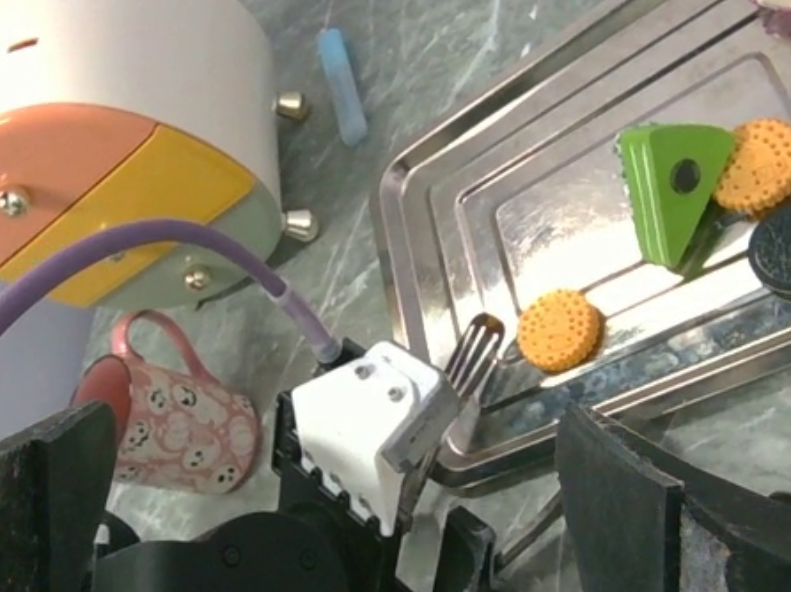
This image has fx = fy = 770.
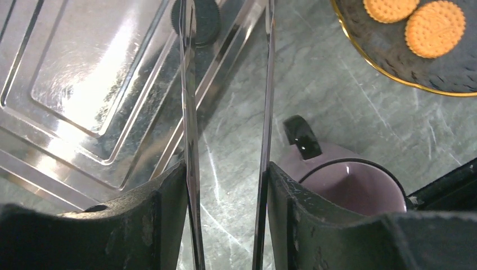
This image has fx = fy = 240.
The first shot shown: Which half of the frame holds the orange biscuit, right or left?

right

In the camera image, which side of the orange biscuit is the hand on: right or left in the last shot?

left

